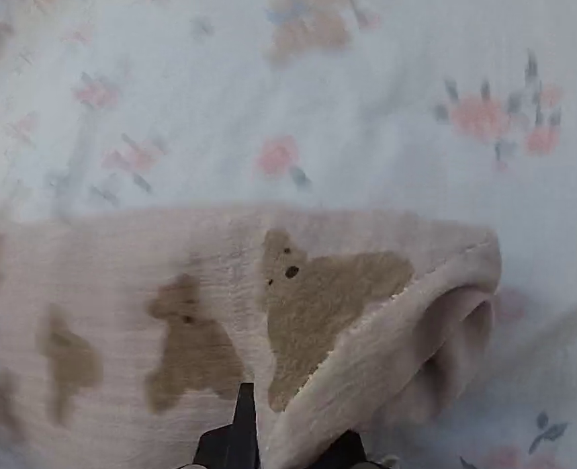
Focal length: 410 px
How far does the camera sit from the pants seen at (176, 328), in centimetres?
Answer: Around 14.8 cm
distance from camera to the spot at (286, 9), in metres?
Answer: Around 0.197 m
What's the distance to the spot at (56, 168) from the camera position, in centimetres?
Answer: Around 23.3 cm
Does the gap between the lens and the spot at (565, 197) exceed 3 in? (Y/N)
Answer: Y
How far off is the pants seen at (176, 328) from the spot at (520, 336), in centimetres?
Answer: Around 12.1 cm
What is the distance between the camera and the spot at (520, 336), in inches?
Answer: Around 4.5 in
